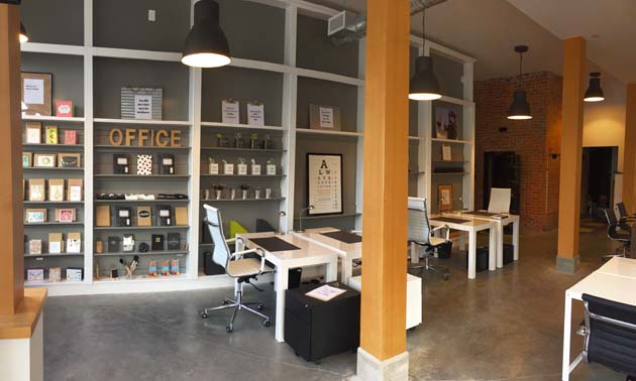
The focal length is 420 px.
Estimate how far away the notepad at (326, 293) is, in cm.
340.2
